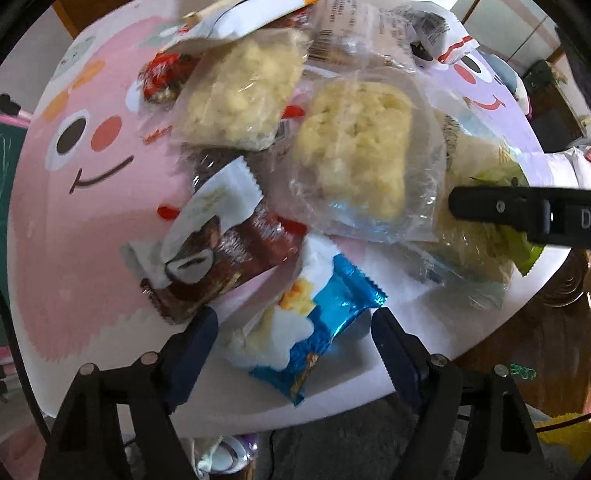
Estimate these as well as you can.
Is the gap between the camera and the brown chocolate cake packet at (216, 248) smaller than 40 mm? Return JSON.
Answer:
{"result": false}
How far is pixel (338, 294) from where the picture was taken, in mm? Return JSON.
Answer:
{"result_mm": 109}
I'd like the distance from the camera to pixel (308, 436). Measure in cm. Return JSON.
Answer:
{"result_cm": 10}
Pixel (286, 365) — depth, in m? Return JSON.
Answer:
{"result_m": 0.10}
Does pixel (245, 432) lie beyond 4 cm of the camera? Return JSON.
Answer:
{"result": true}
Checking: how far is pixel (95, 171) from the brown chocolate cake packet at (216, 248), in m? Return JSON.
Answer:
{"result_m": 0.12}
